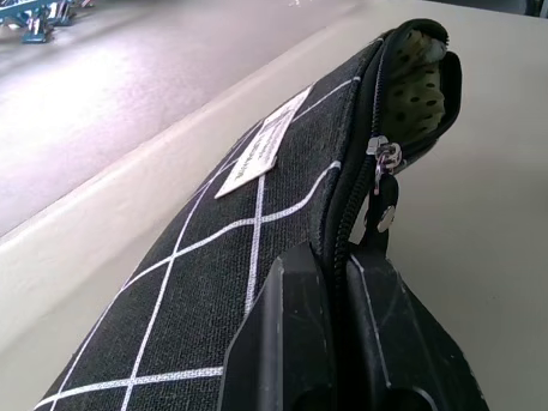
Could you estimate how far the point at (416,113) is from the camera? roughly 15.1 cm
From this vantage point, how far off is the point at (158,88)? roughly 37.5 cm
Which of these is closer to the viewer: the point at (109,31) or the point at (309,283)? the point at (309,283)
